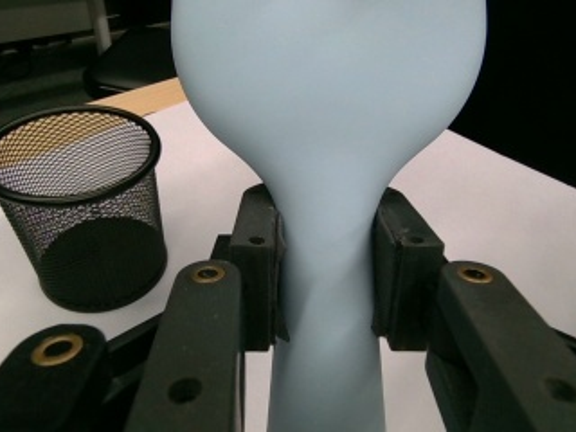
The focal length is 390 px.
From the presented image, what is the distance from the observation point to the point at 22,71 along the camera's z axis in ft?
5.686

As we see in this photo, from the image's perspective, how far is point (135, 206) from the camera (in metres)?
0.214

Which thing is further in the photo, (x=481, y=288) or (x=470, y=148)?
(x=470, y=148)

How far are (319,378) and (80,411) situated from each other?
48mm

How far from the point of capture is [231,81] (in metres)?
0.076

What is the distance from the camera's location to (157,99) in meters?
0.492

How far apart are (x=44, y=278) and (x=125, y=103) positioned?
0.301 meters

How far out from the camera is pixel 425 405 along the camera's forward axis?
0.232m

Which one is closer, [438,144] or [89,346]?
[89,346]

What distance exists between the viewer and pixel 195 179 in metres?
0.357

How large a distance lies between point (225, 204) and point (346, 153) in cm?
26.4

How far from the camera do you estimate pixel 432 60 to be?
73 mm

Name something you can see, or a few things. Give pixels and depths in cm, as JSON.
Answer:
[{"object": "hairbrush", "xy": [328, 92], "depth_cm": 7.5}, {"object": "cup", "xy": [78, 216], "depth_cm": 19.4}]

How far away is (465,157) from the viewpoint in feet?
1.442

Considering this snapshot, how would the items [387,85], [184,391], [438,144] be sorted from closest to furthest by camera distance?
[184,391] → [387,85] → [438,144]

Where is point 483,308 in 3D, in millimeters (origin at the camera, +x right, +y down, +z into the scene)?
(32, 15, 64)

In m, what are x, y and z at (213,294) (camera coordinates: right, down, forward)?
(-0.013, 0.013, 0.067)

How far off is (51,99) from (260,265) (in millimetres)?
1860
